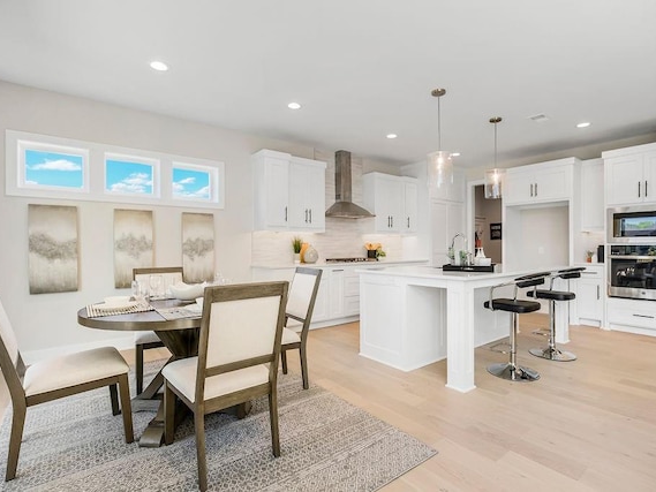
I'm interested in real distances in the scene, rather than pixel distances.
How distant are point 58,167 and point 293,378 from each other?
3.25m

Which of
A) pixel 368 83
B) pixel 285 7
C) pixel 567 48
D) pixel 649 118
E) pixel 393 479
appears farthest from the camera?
pixel 649 118

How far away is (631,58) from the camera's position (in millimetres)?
2910

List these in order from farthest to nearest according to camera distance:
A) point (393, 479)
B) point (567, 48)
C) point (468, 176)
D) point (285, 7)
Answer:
point (468, 176) → point (567, 48) → point (285, 7) → point (393, 479)

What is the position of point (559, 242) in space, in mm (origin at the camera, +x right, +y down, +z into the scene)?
(3948, -60, 5970)

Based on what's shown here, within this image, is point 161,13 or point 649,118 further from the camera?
point 649,118

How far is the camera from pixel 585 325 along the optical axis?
5049 millimetres

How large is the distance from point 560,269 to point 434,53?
8.78 feet

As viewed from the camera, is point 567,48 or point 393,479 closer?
point 393,479

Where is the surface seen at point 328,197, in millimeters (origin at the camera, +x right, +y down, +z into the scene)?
(5, -798, 5845)

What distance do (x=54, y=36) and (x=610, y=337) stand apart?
21.2ft

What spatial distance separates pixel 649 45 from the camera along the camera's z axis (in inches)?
107

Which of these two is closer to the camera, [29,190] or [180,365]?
[180,365]

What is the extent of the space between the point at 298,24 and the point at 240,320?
2.08 m

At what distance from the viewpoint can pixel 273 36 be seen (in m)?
2.65

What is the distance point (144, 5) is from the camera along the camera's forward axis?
232 cm

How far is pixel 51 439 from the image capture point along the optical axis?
2.19 meters

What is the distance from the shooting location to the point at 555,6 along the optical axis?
89.9 inches

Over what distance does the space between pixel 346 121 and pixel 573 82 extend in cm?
239

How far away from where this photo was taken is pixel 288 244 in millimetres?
5418

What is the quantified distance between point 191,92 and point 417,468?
3.75 m

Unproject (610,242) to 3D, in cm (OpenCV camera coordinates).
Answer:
(386, -5, 478)

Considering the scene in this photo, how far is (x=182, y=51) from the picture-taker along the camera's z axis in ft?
9.39
